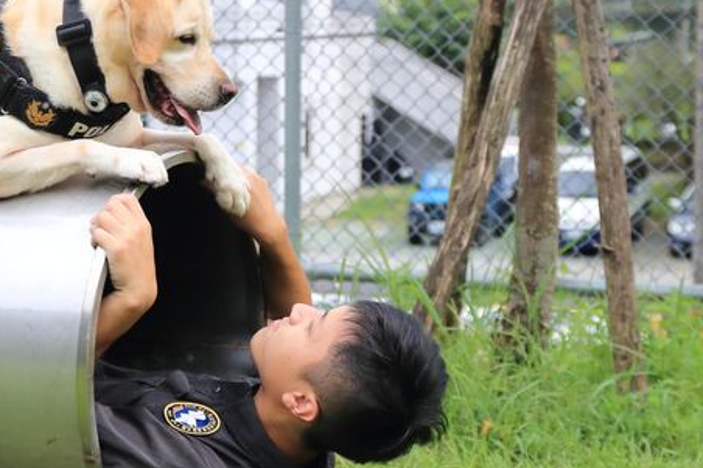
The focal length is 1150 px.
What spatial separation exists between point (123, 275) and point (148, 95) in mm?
550

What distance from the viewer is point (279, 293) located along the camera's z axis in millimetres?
3087

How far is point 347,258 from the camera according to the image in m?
4.40

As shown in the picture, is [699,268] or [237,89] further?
[699,268]

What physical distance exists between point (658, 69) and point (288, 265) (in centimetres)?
372

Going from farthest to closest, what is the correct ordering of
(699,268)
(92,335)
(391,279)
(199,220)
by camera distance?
(699,268) → (391,279) → (199,220) → (92,335)

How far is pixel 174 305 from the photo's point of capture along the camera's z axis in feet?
10.5

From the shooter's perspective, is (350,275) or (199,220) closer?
(199,220)

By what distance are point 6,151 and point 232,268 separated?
0.81 metres

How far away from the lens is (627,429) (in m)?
3.43

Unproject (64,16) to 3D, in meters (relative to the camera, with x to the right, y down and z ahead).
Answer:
(-0.64, -0.49, 2.57)

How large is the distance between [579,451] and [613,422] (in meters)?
0.20

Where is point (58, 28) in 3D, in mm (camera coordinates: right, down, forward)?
(-649, -455, 2540)

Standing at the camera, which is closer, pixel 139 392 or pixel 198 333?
pixel 139 392

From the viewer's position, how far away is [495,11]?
11.8 ft

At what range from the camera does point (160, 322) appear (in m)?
3.20

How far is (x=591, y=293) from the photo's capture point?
15.1 ft

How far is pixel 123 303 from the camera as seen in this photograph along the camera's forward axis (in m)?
2.38

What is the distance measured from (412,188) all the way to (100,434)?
3.65m

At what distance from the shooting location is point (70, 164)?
244cm

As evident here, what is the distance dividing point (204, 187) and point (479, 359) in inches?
44.1

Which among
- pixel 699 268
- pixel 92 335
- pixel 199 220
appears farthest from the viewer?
pixel 699 268

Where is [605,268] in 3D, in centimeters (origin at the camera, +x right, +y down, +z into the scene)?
(78, 10, 355)
